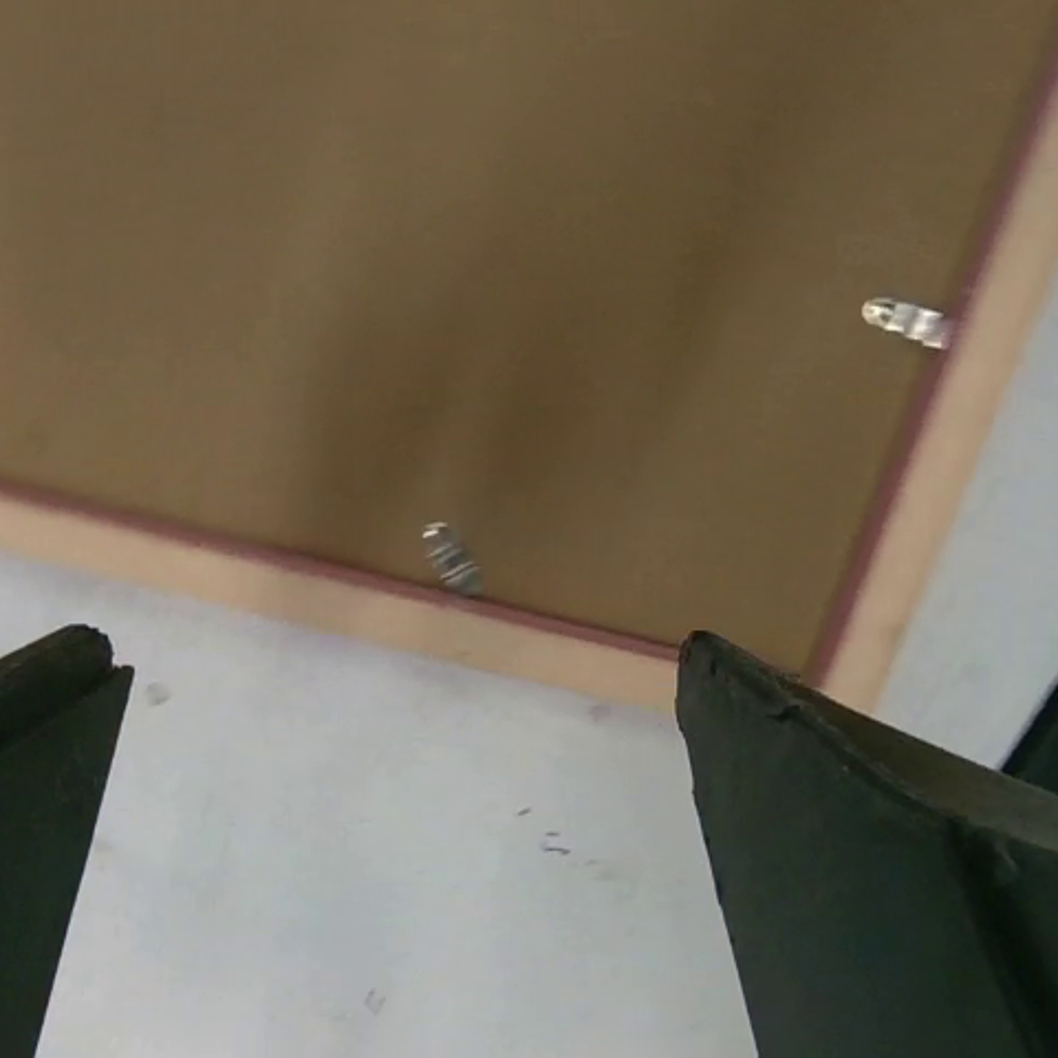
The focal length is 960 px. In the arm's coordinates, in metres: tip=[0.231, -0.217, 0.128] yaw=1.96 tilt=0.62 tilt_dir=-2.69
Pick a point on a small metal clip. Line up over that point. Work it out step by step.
Small metal clip: at (459, 574)
Where the gripper would land: (429, 490)
Offset right in the picture ≈ 0.008 m
Offset up in the picture ≈ -0.025 m
Picture right, in the arm's axes = (cos(yaw), sin(yaw)) = (cos(1.96), sin(1.96)) = (-0.379, 0.925)
Picture up, in the arm's axes = (-sin(yaw), cos(yaw)) = (-0.925, -0.379)
Move = offset right × picture right + offset up × picture up = 0.008 × (-0.379, 0.925) + (-0.025) × (-0.925, -0.379) = (0.020, 0.017) m
Goal = tip + move = (0.231, -0.217) + (0.020, 0.017) = (0.251, -0.200) m
Distance to move = √(0.020² + 0.017²) = 0.026 m
Lined up to begin with (within 0.02 m)? 0.026 ≥ 0.02, so no
